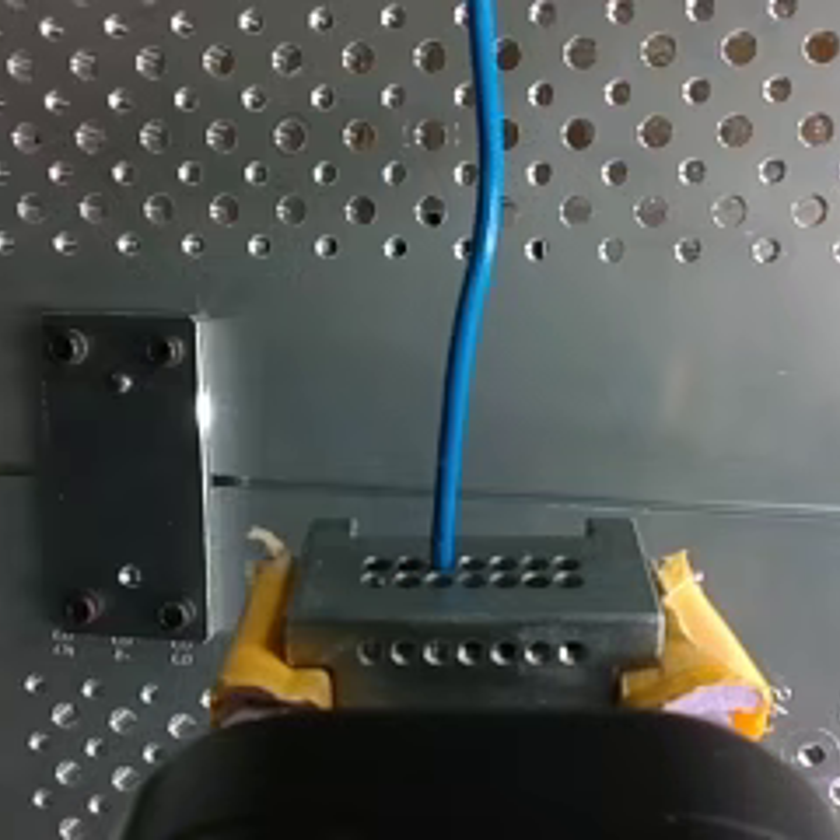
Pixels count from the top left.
> what is distance of the black bracket to the camera
Answer in a sentence.
The camera is 0.318 m from the black bracket.
> How long is the black bracket, measured along its longest visible side? Answer in a sentence.
It's 0.098 m long.
